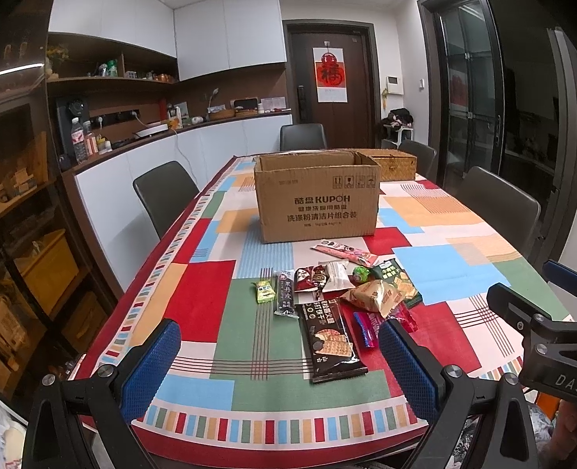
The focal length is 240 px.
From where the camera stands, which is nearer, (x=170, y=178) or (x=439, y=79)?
(x=170, y=178)

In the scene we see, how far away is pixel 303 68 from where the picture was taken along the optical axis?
2154 millimetres

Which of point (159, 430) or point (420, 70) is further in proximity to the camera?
point (420, 70)

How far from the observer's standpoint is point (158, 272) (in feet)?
1.36

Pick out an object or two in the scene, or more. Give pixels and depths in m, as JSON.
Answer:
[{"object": "beige bag", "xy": [374, 295], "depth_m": 0.283}, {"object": "long dark biscuit pack", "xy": [329, 338], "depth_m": 0.259}, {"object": "small green candy", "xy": [264, 291], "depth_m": 0.348}, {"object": "open cardboard box", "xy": [317, 200], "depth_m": 0.435}, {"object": "counter", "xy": [146, 143], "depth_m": 1.189}]

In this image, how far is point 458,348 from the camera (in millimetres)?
227

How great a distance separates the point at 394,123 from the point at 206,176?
6.354 ft

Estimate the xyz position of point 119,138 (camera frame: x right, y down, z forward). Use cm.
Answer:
(-126.0, -75.6, 137.7)

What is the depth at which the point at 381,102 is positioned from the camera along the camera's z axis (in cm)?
217.8

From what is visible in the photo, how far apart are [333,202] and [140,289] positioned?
393mm

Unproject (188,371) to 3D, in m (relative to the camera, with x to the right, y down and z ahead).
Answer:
(-0.121, 0.164, 0.239)

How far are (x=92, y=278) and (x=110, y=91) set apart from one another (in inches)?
54.12

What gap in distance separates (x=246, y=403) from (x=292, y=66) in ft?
8.97

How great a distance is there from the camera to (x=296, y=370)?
23.9 centimetres

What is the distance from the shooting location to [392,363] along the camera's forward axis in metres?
0.09

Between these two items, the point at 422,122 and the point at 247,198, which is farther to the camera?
the point at 422,122

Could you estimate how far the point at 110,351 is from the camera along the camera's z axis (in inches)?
9.70

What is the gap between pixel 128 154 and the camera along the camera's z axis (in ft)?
3.32
